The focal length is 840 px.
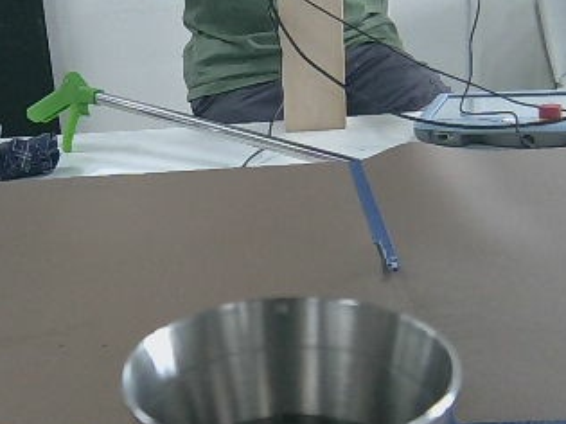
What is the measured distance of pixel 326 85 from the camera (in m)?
1.27

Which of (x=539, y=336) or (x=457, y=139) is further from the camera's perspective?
(x=457, y=139)

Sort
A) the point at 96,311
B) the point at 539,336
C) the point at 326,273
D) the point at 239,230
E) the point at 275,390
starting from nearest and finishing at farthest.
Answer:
the point at 275,390 < the point at 539,336 < the point at 96,311 < the point at 326,273 < the point at 239,230

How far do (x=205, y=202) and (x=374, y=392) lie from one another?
47.6 cm

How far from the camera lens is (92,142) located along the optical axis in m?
1.31

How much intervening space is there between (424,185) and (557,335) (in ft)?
0.80

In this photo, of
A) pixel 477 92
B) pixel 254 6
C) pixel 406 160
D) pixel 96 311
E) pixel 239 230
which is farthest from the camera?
pixel 254 6

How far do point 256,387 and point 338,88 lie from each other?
1.16 metres

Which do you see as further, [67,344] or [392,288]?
[392,288]

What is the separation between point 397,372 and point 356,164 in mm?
552

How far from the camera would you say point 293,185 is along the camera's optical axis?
62.7 centimetres

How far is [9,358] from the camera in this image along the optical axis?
0.38 meters

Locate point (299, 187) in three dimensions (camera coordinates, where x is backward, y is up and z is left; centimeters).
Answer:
(-62.1, 1.8, -1.2)

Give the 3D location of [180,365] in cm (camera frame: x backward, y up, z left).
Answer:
(-13.2, -2.5, 1.6)

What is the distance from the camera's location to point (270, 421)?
13.8 cm

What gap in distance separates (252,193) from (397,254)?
16.6 centimetres

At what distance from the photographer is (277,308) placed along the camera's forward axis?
13.8cm

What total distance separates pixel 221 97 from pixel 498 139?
633mm

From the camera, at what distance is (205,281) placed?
1.505ft

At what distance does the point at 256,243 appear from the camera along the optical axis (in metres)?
0.51

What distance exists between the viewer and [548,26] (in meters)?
2.25

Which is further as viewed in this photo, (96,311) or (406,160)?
(406,160)

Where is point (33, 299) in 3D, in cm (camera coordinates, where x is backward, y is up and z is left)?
(-44.6, -4.8, 13.6)
